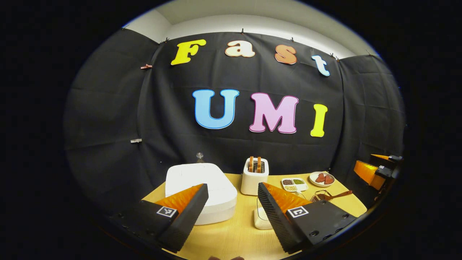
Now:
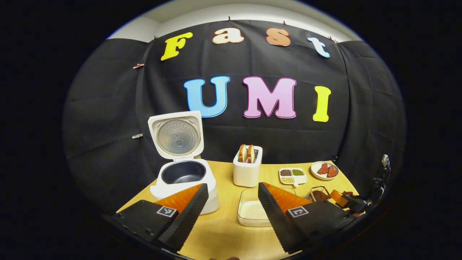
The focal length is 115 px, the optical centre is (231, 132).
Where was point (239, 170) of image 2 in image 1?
[249, 179]
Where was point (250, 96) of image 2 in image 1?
[256, 111]
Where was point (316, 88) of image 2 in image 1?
[315, 106]
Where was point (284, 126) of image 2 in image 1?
[285, 140]
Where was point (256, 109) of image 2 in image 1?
[261, 124]
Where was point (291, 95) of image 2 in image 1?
[293, 113]
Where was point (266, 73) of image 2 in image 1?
[272, 90]
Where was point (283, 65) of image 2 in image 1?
[287, 83]
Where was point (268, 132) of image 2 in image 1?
[270, 146]
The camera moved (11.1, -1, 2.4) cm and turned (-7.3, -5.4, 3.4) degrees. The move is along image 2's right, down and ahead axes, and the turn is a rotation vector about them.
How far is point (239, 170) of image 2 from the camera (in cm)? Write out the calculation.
In image 1: (249, 179)
Lens distortion: too large to triangulate
Depth ≈ 48.8 cm
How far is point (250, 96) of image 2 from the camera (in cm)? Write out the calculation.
In image 1: (256, 111)
Lens distortion: too large to triangulate
Depth ≈ 68.4 cm
